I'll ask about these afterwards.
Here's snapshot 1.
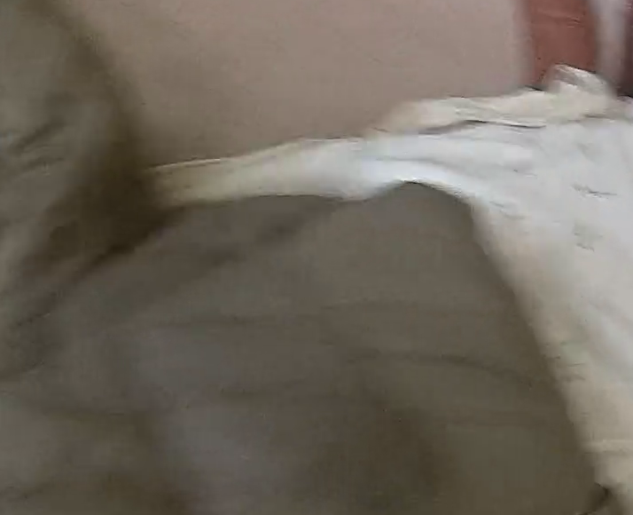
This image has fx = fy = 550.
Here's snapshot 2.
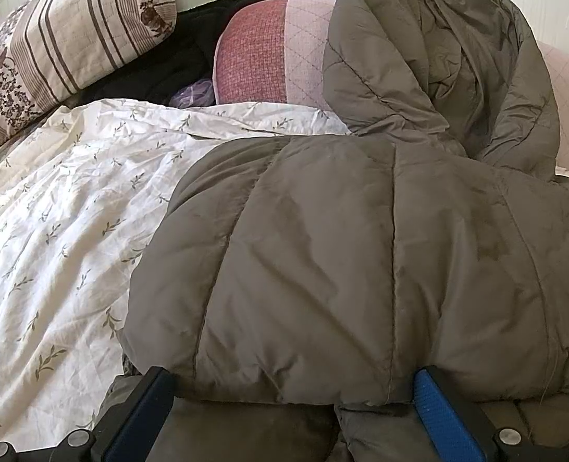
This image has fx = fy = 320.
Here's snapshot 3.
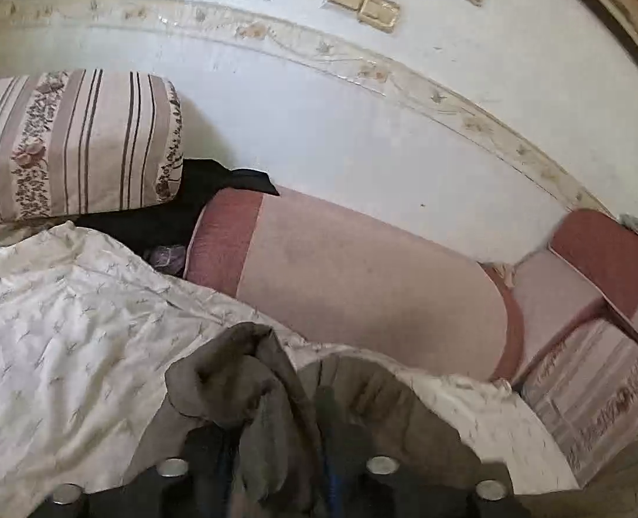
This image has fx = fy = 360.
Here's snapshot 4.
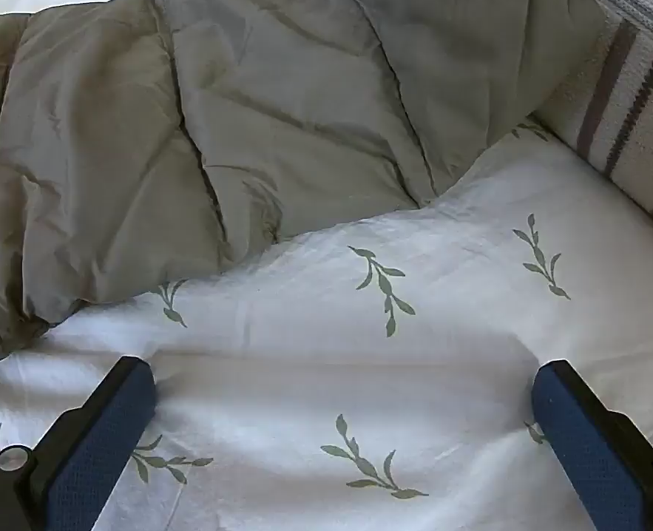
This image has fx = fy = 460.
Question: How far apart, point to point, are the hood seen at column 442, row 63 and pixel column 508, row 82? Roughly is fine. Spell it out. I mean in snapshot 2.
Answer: Eighty-eight millimetres.

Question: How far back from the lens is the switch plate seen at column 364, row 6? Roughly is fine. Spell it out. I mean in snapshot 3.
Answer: Seven hundred thirty-one millimetres.

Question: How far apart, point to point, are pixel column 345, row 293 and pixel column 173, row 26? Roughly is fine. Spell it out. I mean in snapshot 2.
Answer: Four hundred eighty-one millimetres.

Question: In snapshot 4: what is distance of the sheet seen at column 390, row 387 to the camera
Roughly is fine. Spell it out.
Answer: One hundred nineteen millimetres.

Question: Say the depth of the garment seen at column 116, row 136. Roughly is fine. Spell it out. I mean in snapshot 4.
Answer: One hundred eighteen millimetres.

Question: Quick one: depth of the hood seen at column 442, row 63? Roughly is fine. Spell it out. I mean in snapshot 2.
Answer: Two hundred ninety-six millimetres.

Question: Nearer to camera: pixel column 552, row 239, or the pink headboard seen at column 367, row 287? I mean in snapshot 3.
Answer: The pink headboard seen at column 367, row 287.

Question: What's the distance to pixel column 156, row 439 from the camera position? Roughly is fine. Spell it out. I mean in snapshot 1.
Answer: One hundred sixty-one millimetres.

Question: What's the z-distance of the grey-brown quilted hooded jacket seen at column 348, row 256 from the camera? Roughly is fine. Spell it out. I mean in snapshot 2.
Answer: One hundred twenty-one millimetres.

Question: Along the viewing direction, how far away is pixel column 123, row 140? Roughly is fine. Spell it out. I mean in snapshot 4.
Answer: One hundred eighteen millimetres.

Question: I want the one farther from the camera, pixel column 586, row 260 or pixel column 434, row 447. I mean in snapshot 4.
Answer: Pixel column 586, row 260.

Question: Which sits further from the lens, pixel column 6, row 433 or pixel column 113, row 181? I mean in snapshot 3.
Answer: Pixel column 113, row 181.

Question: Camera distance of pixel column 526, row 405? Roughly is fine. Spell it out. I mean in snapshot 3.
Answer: Seven hundred fifty-five millimetres.

